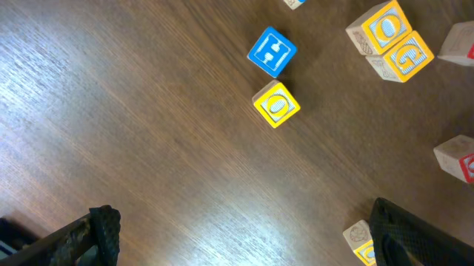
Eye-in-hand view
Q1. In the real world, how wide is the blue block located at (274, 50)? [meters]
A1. 0.029

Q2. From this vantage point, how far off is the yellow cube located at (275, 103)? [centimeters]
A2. 20.9

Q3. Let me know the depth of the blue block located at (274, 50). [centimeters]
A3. 19.5

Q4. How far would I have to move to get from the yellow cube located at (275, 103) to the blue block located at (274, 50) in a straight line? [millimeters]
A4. 44

